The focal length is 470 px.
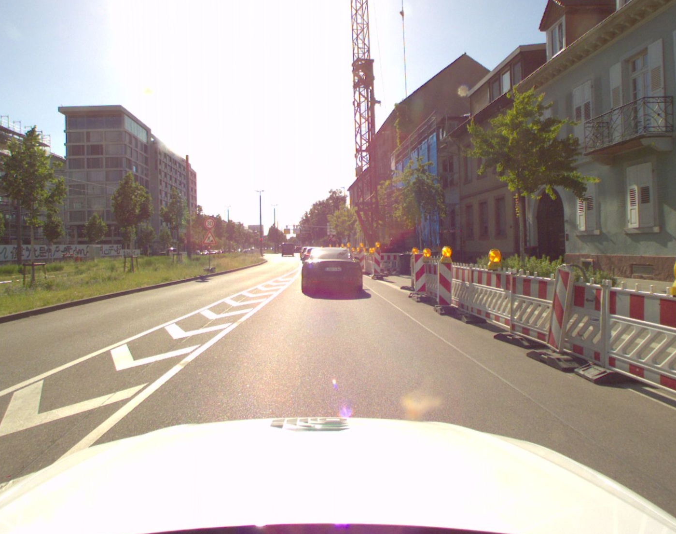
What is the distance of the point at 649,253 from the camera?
15.4 m

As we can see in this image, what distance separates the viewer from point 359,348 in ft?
23.1

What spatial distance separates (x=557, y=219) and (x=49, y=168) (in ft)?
66.8

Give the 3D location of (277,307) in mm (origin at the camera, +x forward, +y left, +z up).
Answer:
(11566, 1561, -969)

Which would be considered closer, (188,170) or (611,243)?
(611,243)

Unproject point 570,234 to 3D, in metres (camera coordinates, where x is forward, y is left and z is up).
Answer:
(19.51, -9.20, 1.34)

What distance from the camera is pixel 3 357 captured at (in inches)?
245

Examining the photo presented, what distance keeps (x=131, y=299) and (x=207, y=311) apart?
352 centimetres

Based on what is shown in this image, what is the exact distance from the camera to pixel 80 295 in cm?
1265

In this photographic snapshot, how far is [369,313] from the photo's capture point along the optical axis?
10594mm

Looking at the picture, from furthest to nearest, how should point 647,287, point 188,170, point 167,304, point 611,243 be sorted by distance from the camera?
1. point 188,170
2. point 611,243
3. point 647,287
4. point 167,304

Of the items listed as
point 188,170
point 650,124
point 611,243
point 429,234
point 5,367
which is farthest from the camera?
point 188,170

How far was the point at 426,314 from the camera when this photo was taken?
1040cm

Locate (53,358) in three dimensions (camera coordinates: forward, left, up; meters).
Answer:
(6.29, 3.98, -1.26)

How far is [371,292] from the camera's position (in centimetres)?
1516

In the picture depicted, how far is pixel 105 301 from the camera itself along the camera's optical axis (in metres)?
12.5

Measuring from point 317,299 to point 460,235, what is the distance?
68.9 feet

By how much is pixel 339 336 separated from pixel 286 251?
225 ft

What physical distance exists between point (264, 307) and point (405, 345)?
497 centimetres

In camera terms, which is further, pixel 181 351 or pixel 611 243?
pixel 611 243

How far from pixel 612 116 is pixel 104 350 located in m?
17.4

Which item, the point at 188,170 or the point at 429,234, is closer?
the point at 429,234

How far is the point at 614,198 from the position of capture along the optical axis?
16839 mm
